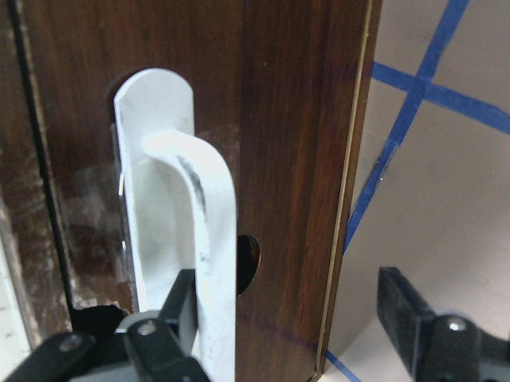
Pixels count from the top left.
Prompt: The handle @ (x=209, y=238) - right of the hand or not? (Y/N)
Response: N

